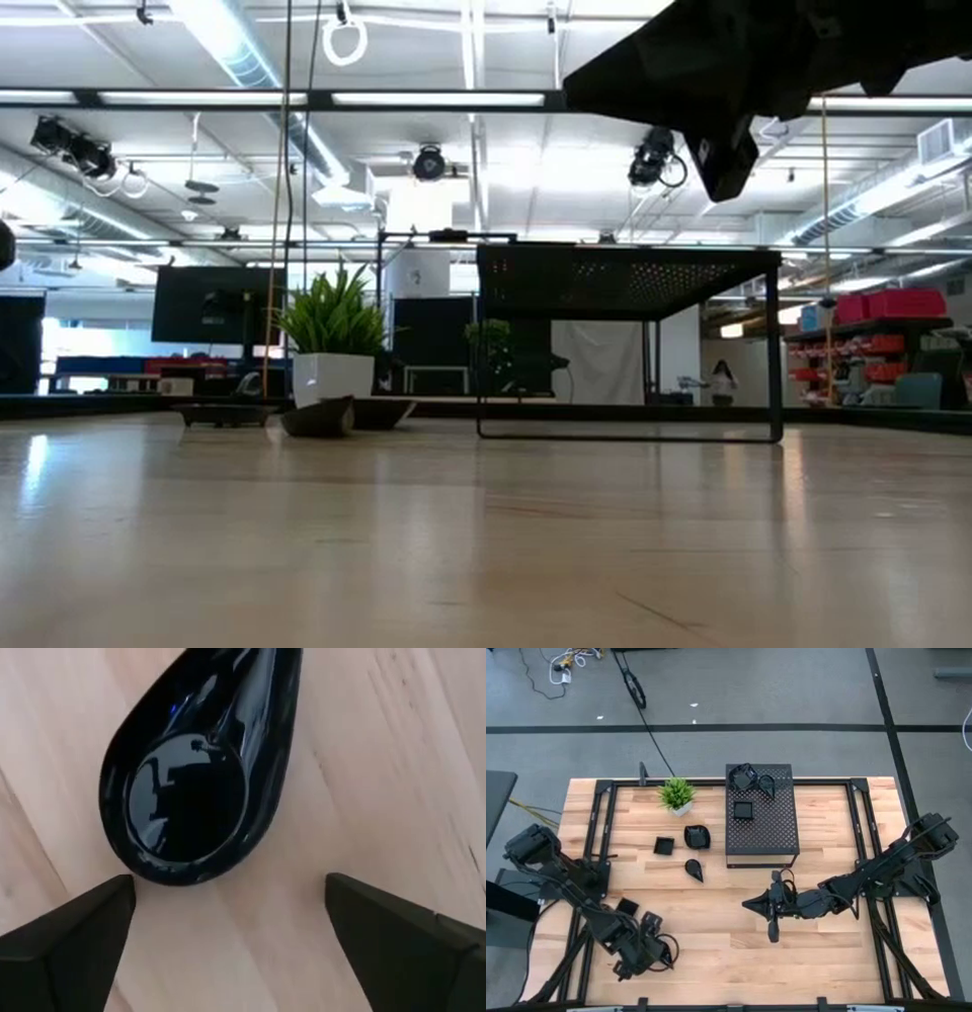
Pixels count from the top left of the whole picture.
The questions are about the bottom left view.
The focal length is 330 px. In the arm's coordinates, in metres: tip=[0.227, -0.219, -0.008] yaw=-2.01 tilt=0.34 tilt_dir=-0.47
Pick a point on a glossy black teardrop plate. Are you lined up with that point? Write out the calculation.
Glossy black teardrop plate: pixel (196, 775)
Spot straight below the gripper: (232, 888)
Error right in the image: about -0.011 m
Error up in the image: about 0.036 m
Image right, in the arm's axes = (cos(yaw), sin(yaw)) = (cos(-2.01), sin(-2.01)) = (-0.425, -0.905)
Image up, in the arm's axes = (-sin(yaw), cos(yaw)) = (0.905, -0.425)
Move = error right * image right + error up * image up = -0.011 * (-0.425, -0.905) + 0.036 * (0.905, -0.425) = (0.037, -0.005) m
New position = tip + move = (0.227, -0.219) + (0.037, -0.005) = (0.264, -0.224) m
Distance to move = sqrt(0.037^2 + (-0.005)^2) = 0.037 m
Lined up (within 0.02 m)? 0.037 >= 0.02, so no
